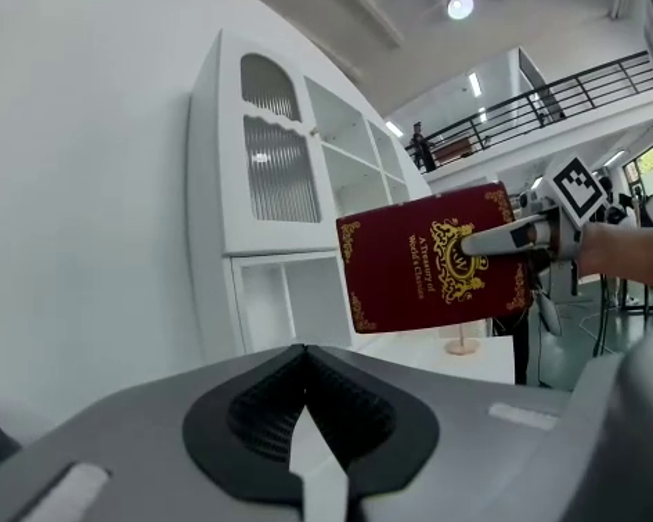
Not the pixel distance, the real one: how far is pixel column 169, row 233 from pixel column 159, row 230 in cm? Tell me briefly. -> Estimated: 2.5cm.
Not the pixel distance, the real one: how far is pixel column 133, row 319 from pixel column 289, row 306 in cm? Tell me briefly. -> Estimated: 44.6cm.
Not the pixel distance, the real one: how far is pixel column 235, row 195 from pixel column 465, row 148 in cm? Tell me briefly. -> Estimated: 552.7cm.
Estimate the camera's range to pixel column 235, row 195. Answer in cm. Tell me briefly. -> 32.5cm or so.
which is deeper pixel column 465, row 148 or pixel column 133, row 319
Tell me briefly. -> pixel column 465, row 148
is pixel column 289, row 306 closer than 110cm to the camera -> Yes
